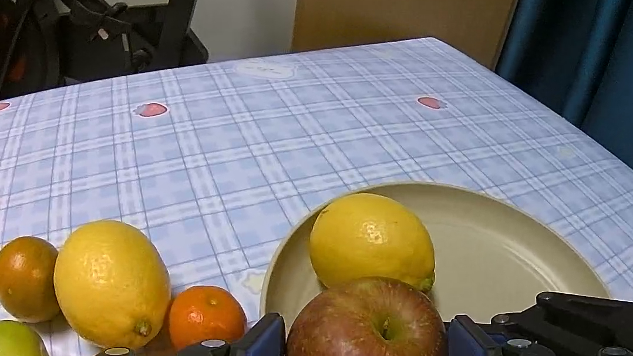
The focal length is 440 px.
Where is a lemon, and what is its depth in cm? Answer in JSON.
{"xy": [373, 240], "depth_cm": 18.7}
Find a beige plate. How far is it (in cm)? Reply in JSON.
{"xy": [514, 245], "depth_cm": 26.3}
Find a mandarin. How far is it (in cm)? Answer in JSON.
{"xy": [205, 315], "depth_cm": 17.1}
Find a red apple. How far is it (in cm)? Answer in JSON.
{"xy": [366, 354], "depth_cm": 12.7}
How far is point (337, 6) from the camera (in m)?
0.552
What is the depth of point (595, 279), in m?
0.234
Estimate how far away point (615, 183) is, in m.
0.375
